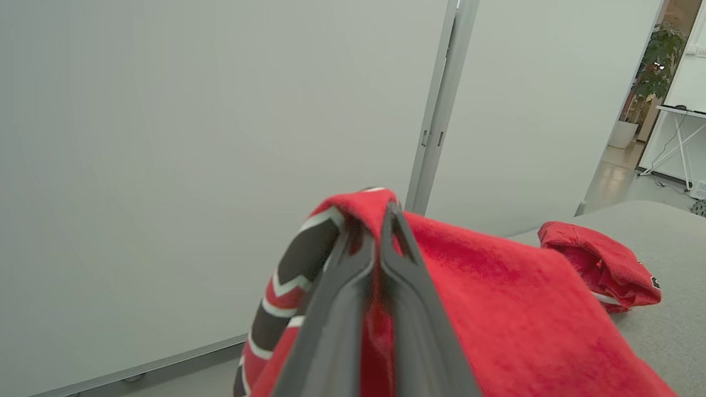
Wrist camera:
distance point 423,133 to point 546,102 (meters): 0.457
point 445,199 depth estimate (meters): 0.899
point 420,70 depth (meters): 0.682
